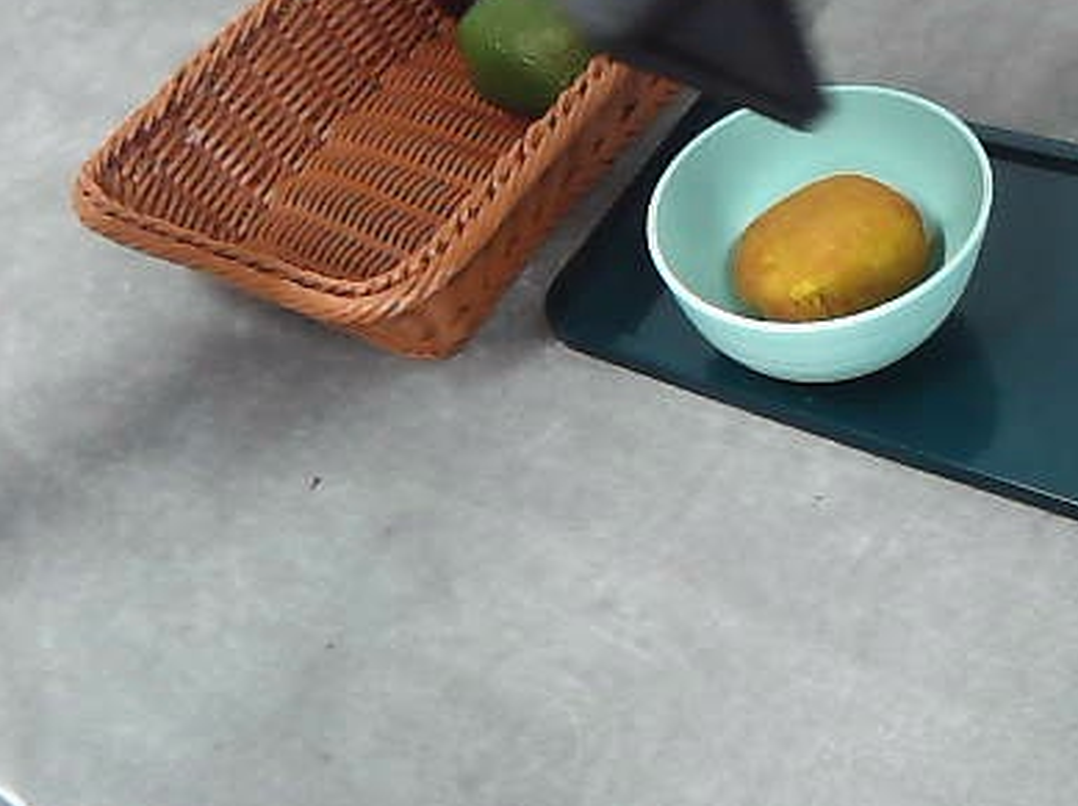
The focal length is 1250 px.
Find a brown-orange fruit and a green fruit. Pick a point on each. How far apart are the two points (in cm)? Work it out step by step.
Brown-orange fruit: at (832, 247), depth: about 44.3 cm
Green fruit: at (522, 34), depth: about 52.3 cm
Offset in the image plane: about 16.5 cm
Depth offset = 52.3 - 44.3 = 8.0 cm
Distance = sqrt(offset in the image plane^2 + depth offset^2) = sqrt(16.5^2 + 8.0^2) = 18.3 cm
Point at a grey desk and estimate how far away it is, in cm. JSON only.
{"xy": [649, 696], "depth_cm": 40.8}
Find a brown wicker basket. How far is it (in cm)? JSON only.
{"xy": [345, 150], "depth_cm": 57.8}
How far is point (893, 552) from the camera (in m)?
0.422
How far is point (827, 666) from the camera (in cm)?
40.3
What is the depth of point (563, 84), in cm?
52.7
